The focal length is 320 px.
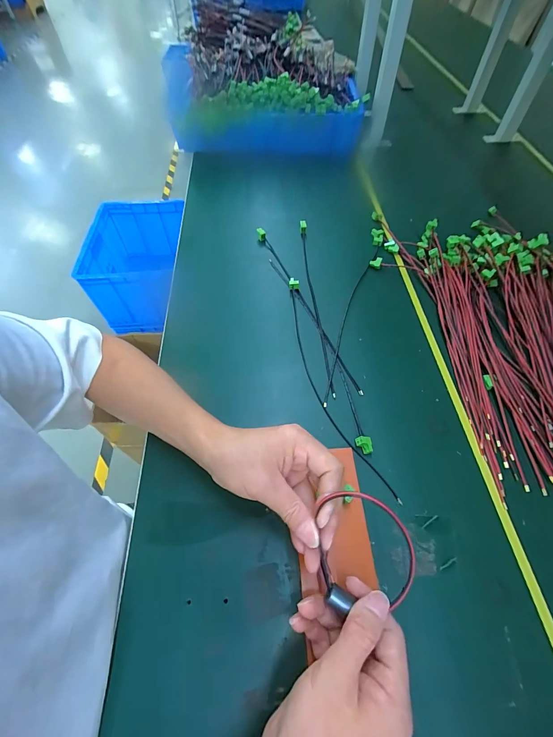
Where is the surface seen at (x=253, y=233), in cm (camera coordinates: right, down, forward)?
(-4.3, -25.0, 58.8)

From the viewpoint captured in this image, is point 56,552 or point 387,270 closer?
point 56,552

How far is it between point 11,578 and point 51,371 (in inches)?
6.32

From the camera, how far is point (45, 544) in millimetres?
224

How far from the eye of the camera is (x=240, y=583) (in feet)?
1.016

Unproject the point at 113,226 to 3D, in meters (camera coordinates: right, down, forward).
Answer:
(-0.649, -0.564, 1.263)

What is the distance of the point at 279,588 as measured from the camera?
0.305 meters

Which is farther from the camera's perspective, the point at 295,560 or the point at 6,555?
the point at 295,560

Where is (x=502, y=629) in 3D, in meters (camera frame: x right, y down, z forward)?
(0.205, 0.237, 0.288)

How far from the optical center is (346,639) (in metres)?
0.223

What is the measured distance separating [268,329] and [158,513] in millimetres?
401

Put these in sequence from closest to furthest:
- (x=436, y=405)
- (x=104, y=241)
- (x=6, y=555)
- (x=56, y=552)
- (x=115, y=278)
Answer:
(x=6, y=555) < (x=56, y=552) < (x=436, y=405) < (x=115, y=278) < (x=104, y=241)

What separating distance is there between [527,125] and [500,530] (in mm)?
945

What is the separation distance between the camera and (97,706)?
244mm

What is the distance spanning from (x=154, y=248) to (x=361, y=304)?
1.185 metres

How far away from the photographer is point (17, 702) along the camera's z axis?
0.586 feet

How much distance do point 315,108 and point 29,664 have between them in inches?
36.78

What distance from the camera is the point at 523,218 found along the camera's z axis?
87.4cm

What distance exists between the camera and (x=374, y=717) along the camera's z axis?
0.197 metres

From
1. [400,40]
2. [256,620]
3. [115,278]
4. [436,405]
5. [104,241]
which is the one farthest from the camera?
[104,241]

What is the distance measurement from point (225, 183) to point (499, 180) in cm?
74.8

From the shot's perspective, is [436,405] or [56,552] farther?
[436,405]

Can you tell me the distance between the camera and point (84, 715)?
0.231m
